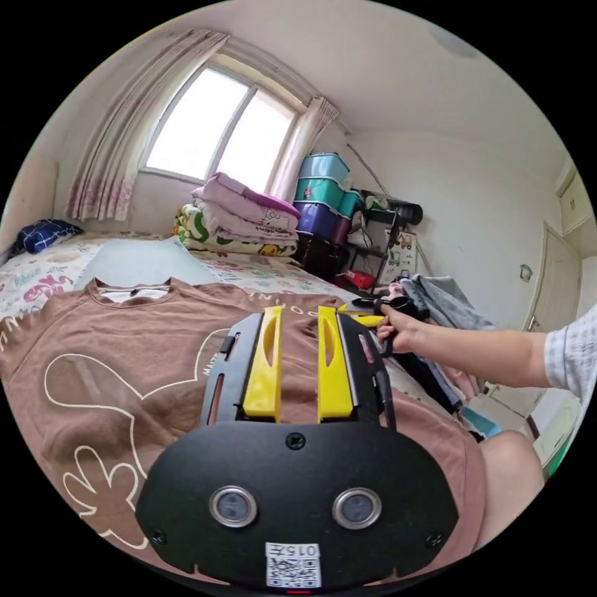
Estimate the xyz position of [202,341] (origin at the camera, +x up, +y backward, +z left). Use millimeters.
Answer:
(-76, -321, 204)

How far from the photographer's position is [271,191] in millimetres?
2319

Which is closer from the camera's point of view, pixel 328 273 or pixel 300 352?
pixel 300 352

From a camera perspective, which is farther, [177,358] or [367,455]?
[177,358]

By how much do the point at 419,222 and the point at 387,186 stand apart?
896 millimetres

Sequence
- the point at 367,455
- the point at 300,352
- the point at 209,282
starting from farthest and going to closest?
the point at 209,282, the point at 300,352, the point at 367,455

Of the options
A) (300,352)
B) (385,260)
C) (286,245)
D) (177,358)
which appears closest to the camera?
(177,358)

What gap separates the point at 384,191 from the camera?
2.430 meters

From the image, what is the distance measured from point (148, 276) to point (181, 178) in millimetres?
1712

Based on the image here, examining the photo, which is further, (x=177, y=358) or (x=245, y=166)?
(x=245, y=166)

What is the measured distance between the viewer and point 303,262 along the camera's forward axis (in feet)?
7.153

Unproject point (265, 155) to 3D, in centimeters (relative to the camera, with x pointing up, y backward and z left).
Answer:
(225.8, -204.7, 55.2)

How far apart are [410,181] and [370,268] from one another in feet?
5.582

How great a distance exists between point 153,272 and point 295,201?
2.223 metres

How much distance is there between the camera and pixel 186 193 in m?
1.474

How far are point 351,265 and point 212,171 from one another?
8.357 feet

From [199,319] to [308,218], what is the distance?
2.153m

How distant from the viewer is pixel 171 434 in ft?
0.469

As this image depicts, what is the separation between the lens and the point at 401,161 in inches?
84.34

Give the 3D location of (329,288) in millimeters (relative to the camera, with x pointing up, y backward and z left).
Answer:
(126, -1393, -228)

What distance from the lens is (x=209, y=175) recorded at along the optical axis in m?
1.677

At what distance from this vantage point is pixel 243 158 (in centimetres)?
187.8

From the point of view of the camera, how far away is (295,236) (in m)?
1.767
